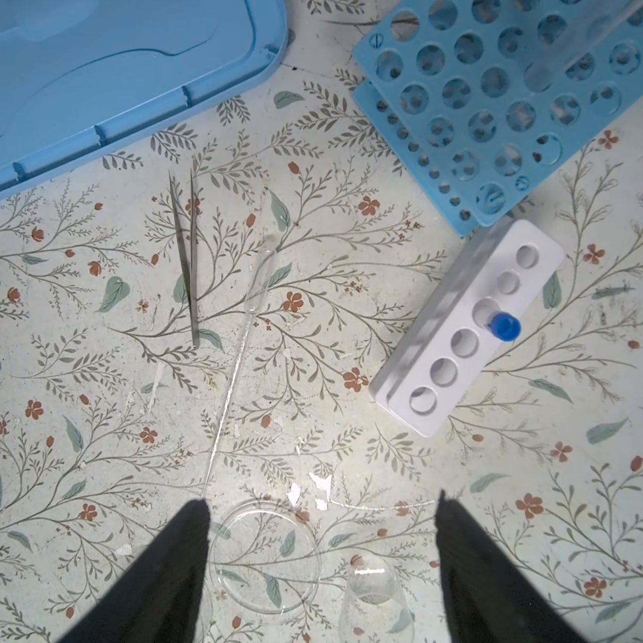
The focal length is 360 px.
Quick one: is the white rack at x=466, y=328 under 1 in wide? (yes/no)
no
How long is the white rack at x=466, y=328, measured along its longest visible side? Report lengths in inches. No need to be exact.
6 in
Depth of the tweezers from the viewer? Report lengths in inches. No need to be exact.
11 in
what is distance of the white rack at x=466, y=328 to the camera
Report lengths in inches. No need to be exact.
9 in
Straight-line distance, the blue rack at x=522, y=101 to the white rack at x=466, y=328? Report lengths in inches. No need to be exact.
5 in
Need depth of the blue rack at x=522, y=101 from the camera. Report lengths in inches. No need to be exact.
8 in
